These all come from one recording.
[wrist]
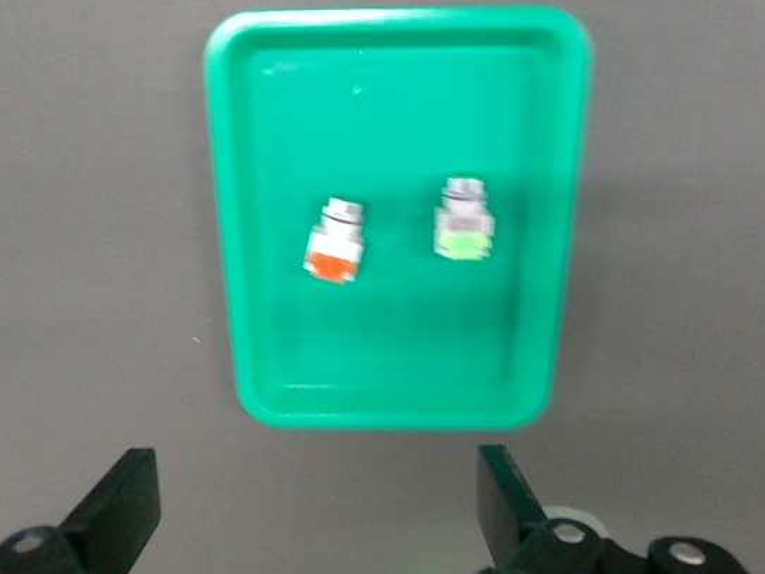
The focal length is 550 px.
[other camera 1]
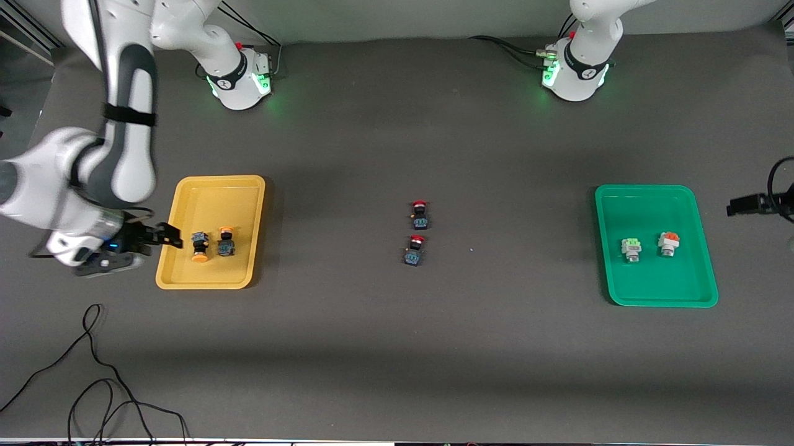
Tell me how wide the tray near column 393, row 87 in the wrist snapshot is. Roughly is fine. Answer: My estimate is 26 cm.
